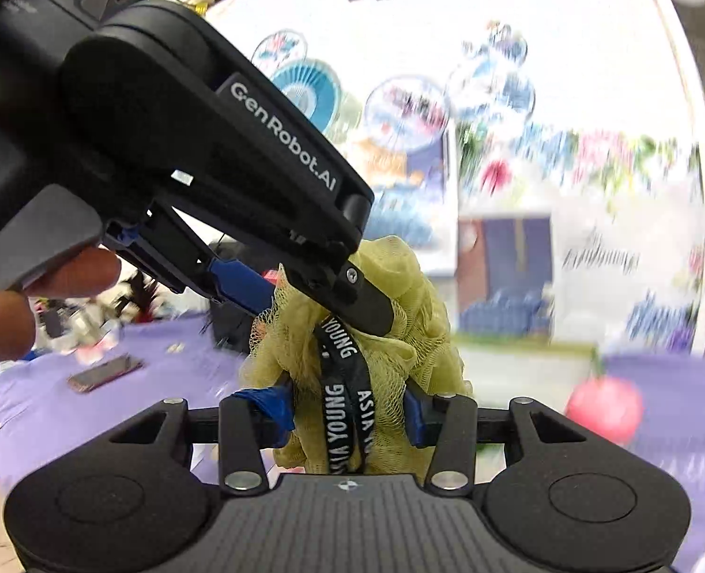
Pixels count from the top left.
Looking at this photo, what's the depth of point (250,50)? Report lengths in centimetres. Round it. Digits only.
76
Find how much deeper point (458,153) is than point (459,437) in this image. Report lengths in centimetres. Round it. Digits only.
50
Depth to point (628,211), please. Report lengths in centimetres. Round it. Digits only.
44
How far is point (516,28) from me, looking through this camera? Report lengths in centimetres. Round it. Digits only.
49
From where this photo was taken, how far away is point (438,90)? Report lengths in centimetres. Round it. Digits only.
57
